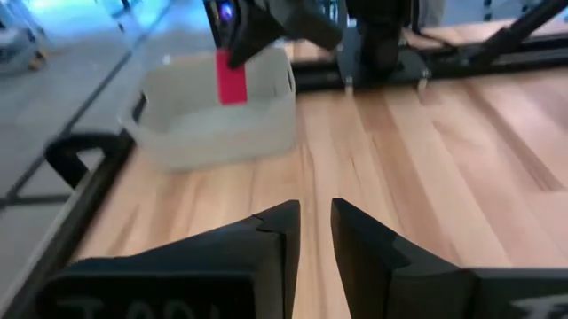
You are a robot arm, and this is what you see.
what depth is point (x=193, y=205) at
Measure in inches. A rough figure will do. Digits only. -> 12
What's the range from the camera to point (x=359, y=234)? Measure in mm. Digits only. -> 74
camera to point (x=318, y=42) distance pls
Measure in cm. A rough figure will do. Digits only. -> 22
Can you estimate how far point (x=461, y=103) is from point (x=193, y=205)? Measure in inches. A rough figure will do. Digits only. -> 14
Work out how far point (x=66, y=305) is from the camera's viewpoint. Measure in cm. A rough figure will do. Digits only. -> 4
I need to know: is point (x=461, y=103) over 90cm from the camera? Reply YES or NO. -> NO
